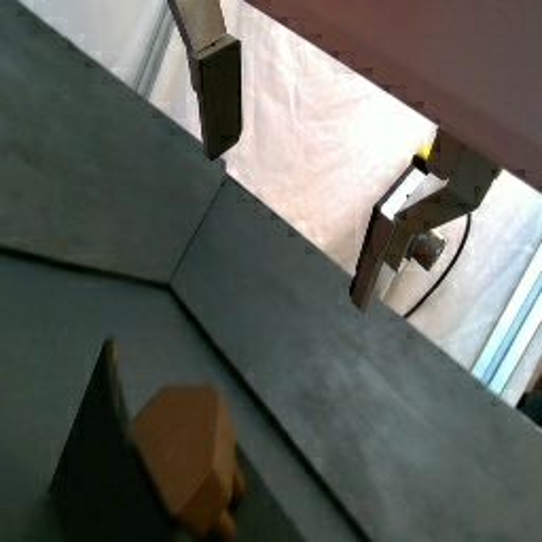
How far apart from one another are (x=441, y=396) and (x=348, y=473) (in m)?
0.13

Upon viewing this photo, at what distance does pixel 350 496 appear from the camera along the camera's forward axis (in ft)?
1.04

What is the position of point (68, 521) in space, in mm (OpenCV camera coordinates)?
(-101, 96, 169)

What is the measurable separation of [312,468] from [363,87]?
20.79 inches

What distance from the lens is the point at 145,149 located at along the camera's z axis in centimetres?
46.5

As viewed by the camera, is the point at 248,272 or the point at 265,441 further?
the point at 248,272

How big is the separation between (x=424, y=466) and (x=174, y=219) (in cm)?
39.8

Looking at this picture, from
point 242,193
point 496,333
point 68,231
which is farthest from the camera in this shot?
point 242,193

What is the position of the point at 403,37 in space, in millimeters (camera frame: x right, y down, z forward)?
(31, -40, 74)

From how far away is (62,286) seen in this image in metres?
0.33

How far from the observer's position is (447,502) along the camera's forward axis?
314mm

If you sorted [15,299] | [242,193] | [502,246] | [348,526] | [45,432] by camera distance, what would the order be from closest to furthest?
[45,432] → [15,299] → [348,526] → [502,246] → [242,193]

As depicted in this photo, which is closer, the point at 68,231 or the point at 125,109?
the point at 68,231

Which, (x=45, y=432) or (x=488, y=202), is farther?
(x=488, y=202)

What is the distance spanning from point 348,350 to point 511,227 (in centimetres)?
28.3

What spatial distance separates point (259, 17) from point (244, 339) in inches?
25.31

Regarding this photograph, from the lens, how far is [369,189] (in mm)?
587

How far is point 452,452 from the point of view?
1.112ft

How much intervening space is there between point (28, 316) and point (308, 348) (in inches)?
11.35

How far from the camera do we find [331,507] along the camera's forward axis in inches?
12.56

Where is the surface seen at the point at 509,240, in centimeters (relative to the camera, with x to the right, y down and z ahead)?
(34.8, -3.5, 46.7)

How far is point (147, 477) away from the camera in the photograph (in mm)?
140

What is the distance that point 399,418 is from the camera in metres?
0.36
